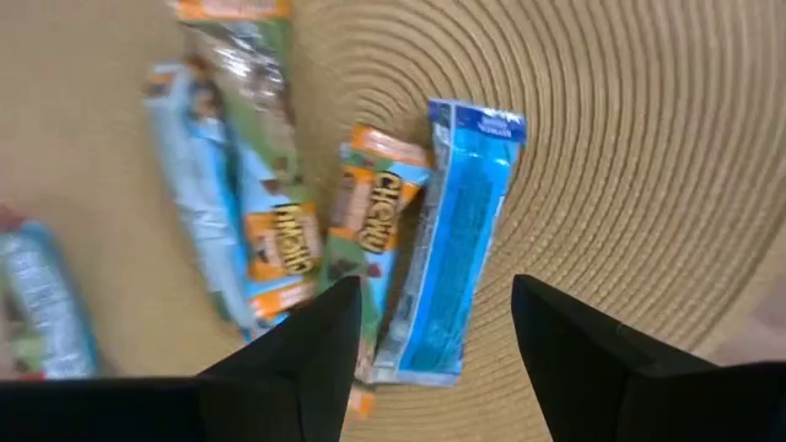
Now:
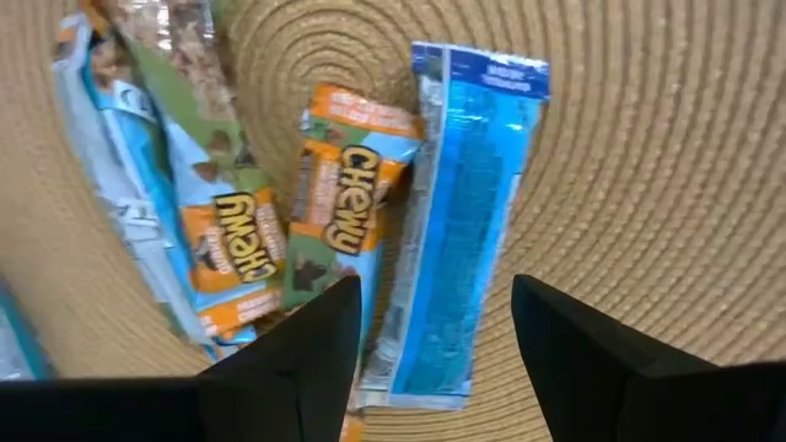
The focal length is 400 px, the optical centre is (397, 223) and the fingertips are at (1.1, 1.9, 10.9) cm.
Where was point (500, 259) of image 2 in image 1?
[487, 260]
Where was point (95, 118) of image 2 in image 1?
[184, 144]
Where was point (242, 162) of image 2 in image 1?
[296, 181]
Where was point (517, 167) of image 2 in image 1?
[502, 191]
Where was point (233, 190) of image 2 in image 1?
[288, 202]
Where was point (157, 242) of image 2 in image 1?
[223, 240]
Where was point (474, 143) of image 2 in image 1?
[472, 173]
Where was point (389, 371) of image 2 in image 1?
[399, 350]
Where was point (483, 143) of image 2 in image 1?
[478, 173]
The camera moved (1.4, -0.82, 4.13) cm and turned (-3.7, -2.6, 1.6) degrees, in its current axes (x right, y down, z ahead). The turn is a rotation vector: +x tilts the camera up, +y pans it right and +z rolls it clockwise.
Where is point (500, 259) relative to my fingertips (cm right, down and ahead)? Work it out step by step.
In image 1: (487, 260)
Lens distortion: small
With the camera's turn undone = (487, 260) rotated by (3.7, 2.6, -1.6) degrees = (507, 232)
Parallax in y = 232 - 259 = -27 px
Pixels from centre = 232 - 223 = 9 px
Depth = (focal length * move down - pixels from centre * move ahead) / parallax = (400 * (-0.82) - 9 * 4.13) / (-27) = (-328 - 37.17) / (-27) = -365.17 / (-27) = 13.5 cm
Right of the camera = (x - centre x) * depth / focal length = (500 - 397) * 13.5 / 400 = 3.5 cm
Down from the camera = (y - centre y) * depth / focal length = (259 - 223) * 13.5 / 400 = 1.2 cm
Offset = (right, down, depth) - fingertips = (3.5, 1.2, 13.5) - (1.1, 1.9, 10.9) = (2.4, -0.7, 2.6) cm
Between the fingers? no
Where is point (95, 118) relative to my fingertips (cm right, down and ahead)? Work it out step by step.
In image 1: (184, 144)
Lens distortion: small
With the camera's turn undone = (184, 144) rotated by (3.7, 2.6, -1.6) degrees = (201, 125)
Parallax in x = 201 - 95 = 106 px
Pixels from centre = 201 - 397 = -196 px
Depth = (focal length * move right - pixels from centre * move ahead) / parallax = (400 * 1.4 - (-196) * 4.13) / 106 = (560 - (-809.48)) / 106 = 1369.48 / 106 = 12.9 cm
Right of the camera ≈ -9.9 cm
Down from the camera ≈ -3.4 cm
Offset = (right, down, depth) - fingertips = (-9.9, -3.4, 12.9) - (1.1, 1.9, 10.9) = (-11.0, -5.3, 2.0) cm
Between the fingers? no
